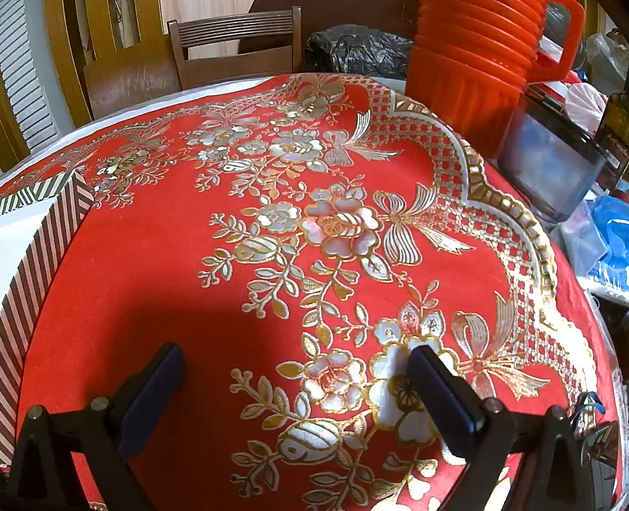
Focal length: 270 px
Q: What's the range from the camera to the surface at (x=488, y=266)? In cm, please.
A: The surface at (x=488, y=266) sits about 15.1 centimeters away.
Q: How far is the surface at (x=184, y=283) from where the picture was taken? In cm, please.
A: The surface at (x=184, y=283) sits about 13.3 centimeters away.
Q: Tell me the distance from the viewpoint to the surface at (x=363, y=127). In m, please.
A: I'd estimate 0.237 meters.
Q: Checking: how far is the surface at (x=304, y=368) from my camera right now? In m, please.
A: Roughly 0.110 meters from the viewpoint.
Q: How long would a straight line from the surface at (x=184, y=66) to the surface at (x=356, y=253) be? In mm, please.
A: I get 783 millimeters.
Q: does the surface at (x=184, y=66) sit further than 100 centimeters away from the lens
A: No.
